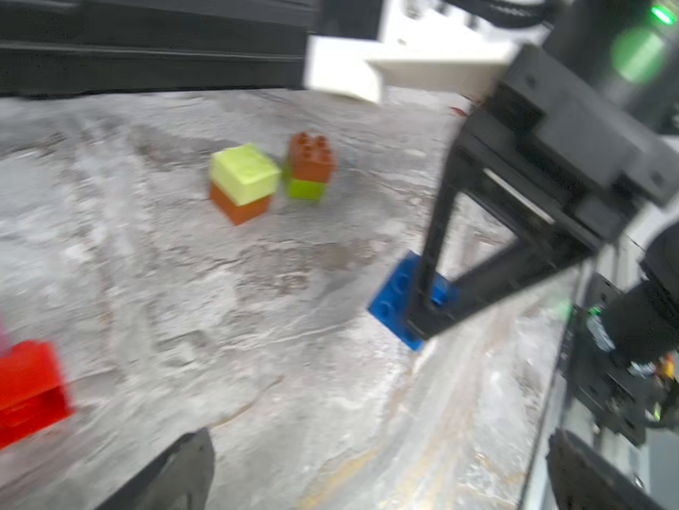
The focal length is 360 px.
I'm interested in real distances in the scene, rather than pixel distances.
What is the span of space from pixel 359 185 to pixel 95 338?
227 millimetres

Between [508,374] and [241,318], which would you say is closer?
[241,318]

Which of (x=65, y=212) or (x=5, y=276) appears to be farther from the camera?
(x=65, y=212)

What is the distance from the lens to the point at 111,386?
0.178 metres

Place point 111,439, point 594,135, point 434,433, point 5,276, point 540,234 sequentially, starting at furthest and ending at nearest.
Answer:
1. point 434,433
2. point 5,276
3. point 111,439
4. point 540,234
5. point 594,135

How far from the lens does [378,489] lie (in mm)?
189

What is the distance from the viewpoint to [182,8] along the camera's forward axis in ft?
0.927

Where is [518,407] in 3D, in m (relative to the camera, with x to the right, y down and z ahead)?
(0.133, 0.106, 0.252)

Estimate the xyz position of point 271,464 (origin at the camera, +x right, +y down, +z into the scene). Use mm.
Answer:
(-31, 95, 180)

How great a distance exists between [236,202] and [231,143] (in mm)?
82

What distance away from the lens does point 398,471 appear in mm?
197

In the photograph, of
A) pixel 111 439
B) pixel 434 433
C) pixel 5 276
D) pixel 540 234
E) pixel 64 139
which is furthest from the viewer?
pixel 64 139

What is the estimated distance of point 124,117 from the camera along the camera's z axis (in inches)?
11.06

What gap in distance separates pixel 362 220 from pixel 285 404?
0.161 metres

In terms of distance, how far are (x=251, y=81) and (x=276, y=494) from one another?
0.335 m

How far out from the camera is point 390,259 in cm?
29.5

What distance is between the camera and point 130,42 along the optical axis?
0.915 feet

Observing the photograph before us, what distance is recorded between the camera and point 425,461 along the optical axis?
0.205 meters

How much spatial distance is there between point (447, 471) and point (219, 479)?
0.125 metres

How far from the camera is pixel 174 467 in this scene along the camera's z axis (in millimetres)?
85

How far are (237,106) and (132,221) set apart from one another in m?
0.157

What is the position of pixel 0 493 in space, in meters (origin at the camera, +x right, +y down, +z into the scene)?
(-0.121, 0.081, 0.147)

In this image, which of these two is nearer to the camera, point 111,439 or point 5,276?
point 111,439
